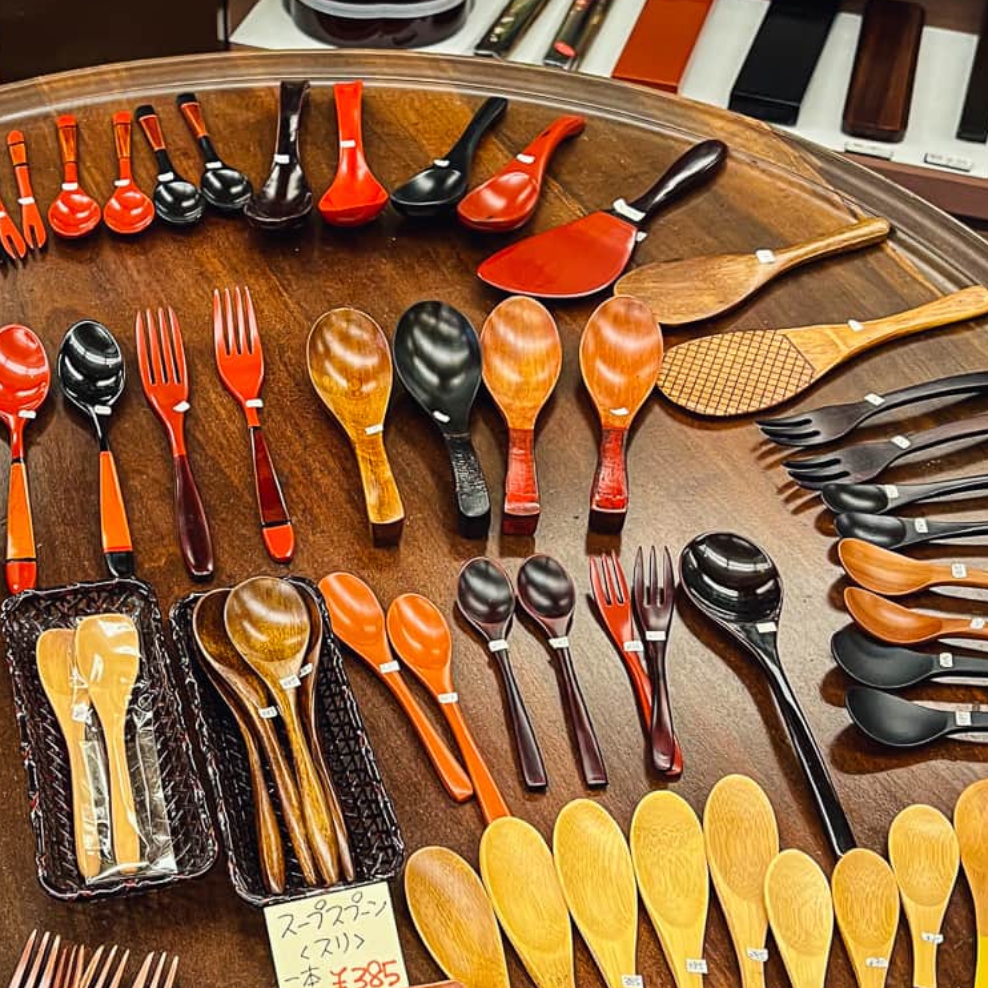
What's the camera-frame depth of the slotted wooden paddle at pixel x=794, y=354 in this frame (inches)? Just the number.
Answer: 47.8
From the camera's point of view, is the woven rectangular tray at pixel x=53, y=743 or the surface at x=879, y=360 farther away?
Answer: surface at x=879, y=360
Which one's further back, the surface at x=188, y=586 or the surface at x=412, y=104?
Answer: surface at x=412, y=104
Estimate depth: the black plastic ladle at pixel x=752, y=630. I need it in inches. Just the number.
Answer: 42.9
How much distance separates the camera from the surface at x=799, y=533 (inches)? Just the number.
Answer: 45.0
